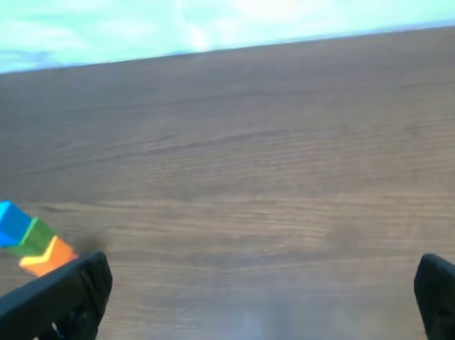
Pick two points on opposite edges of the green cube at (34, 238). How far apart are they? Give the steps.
Real size: about 3.9 cm
Opposite edges: (20, 255), (47, 226)
Apparent size = sqrt((47 - 20)^2 + (255 - 226)^2) = 40 px
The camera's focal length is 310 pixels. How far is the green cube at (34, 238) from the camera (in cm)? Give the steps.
Distance = focal length * real size / apparent size = 310 * 3.9 / 40 = 30.2 cm
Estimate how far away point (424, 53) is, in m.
0.510
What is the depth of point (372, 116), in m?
0.440
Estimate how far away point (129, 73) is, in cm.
63.3
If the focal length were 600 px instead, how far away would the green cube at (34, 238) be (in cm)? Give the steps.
Distance = focal length * real size / apparent size = 600 * 3.9 / 40 = 58.5 cm
